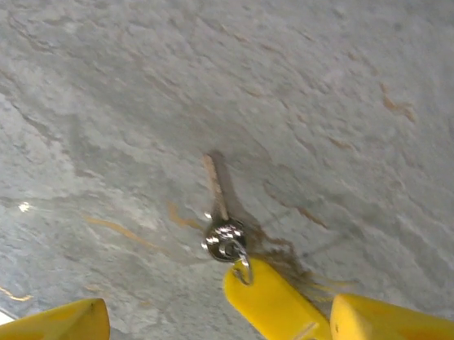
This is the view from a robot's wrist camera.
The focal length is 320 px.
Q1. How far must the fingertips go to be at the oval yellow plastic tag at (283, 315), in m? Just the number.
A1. 0.036

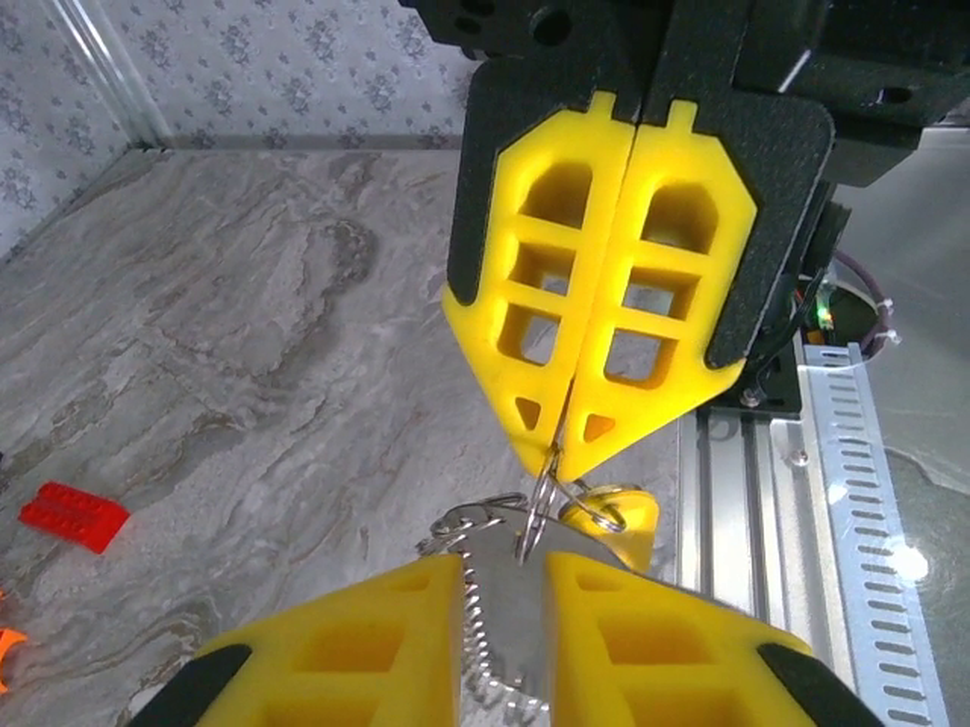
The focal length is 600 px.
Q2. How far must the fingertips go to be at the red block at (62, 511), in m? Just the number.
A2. 0.435

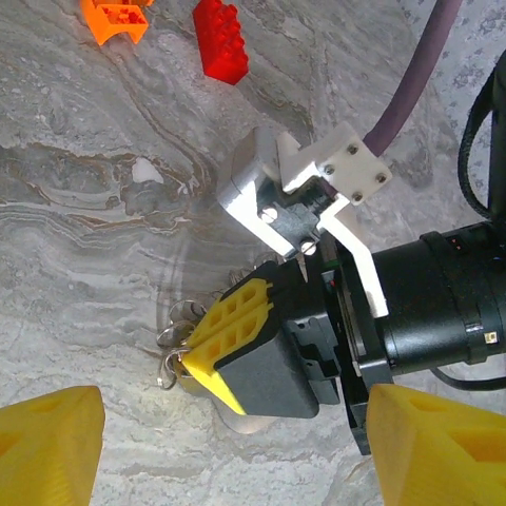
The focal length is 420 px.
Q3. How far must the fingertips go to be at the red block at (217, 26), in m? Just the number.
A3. 0.313

